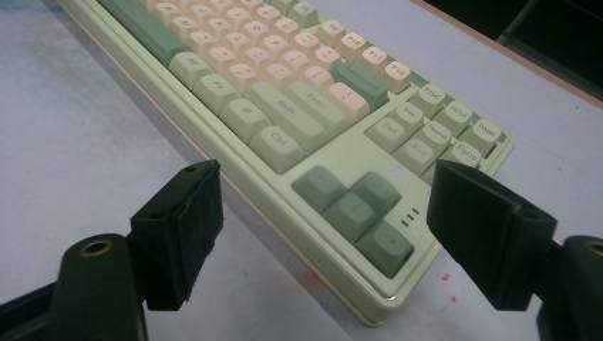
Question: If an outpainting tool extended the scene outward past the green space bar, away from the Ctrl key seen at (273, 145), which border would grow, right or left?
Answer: left

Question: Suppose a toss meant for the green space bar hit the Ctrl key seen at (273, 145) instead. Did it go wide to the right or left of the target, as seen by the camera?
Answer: right

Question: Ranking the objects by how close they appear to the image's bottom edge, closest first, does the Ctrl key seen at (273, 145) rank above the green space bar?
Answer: yes

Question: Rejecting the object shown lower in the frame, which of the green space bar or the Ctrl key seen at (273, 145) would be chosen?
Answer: the green space bar

